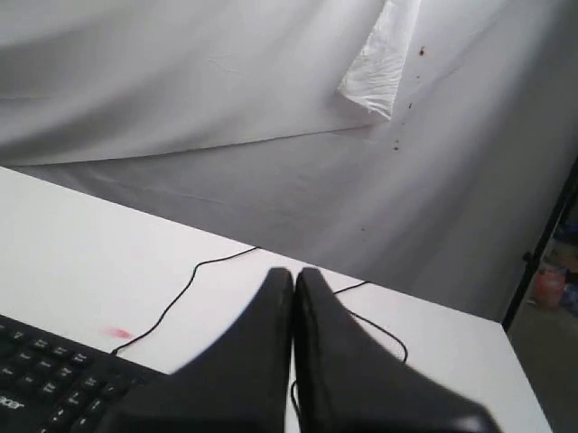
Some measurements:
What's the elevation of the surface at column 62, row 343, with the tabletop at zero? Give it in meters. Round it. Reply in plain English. It's 0.02 m up.
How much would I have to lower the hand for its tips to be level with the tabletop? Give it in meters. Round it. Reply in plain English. The tips are 0.25 m up.
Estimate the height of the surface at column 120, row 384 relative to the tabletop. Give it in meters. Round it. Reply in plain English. It's 0.02 m up.
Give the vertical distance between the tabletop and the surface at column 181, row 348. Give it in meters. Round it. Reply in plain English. It's 0.00 m up.
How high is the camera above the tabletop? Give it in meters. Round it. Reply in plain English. The camera is at 0.32 m.
